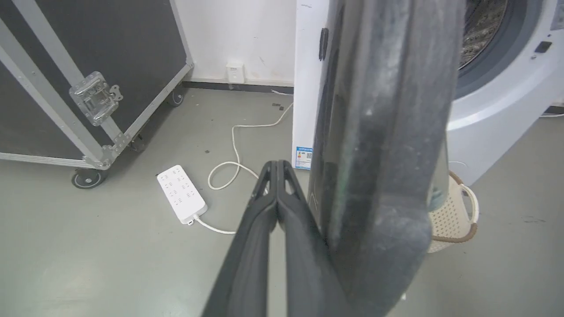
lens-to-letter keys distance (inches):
letter keys not visible
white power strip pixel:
(181, 194)
